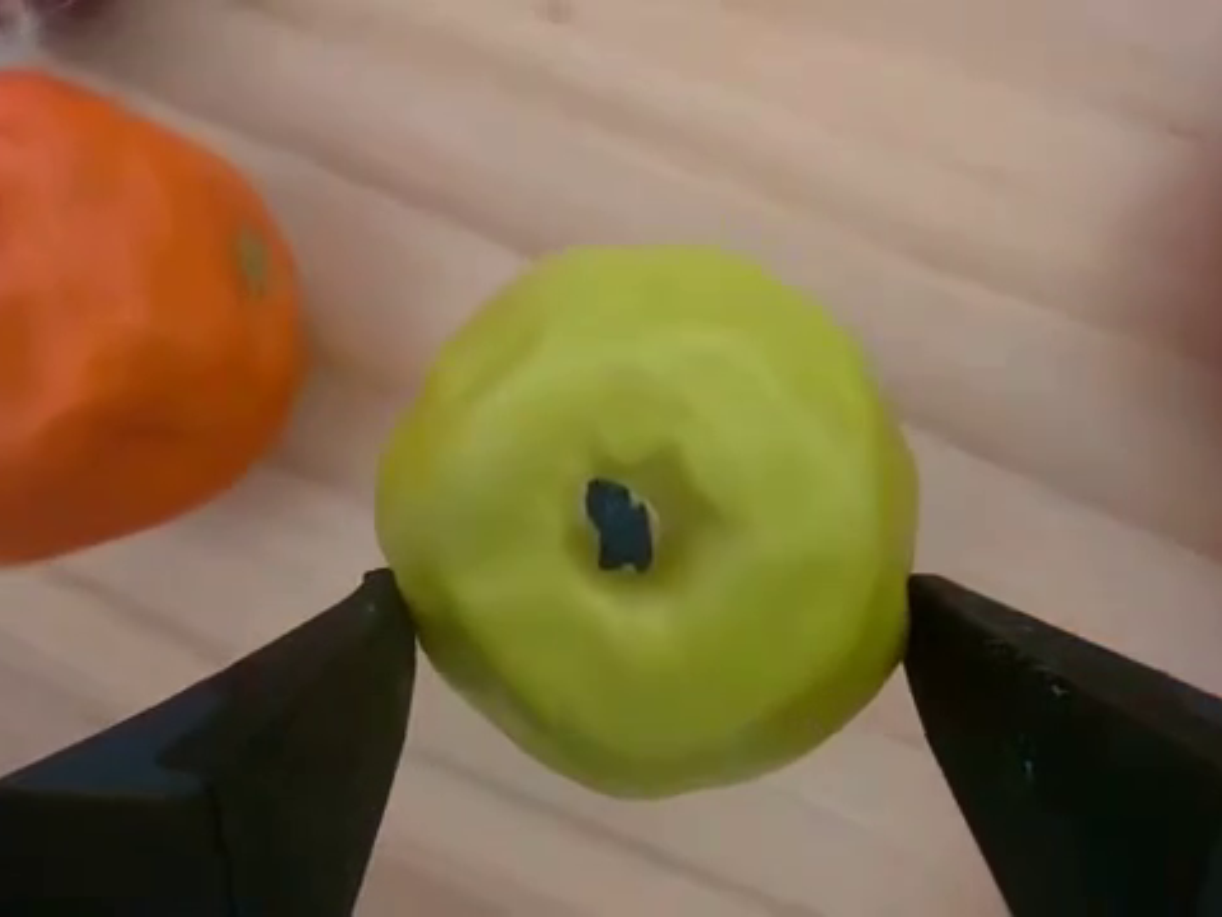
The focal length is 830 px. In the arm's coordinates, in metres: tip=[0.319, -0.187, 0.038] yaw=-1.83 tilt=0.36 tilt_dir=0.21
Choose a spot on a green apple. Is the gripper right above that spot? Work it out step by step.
Green apple: at (645, 515)
Going straight down, the gripper lands at: (670, 604)
Offset right in the image: about -0.001 m
Offset up in the image: about 0.013 m
Image right, in the arm's axes = (cos(yaw), sin(yaw)) = (cos(-1.83), sin(-1.83)) = (-0.256, -0.967)
Image up, in the arm's axes = (-sin(yaw), cos(yaw)) = (0.967, -0.256)
Move = offset right * image right + offset up * image up = -0.001 * (-0.256, -0.967) + 0.013 * (0.967, -0.256) = (0.013, -0.002) m
New position = tip + move = (0.319, -0.187) + (0.013, -0.002) = (0.332, -0.189) m
Distance to move = sqrt(0.013^2 + (-0.002)^2) = 0.013 m
Lined up (within 0.02 m)? 0.013 < 0.02, so yes
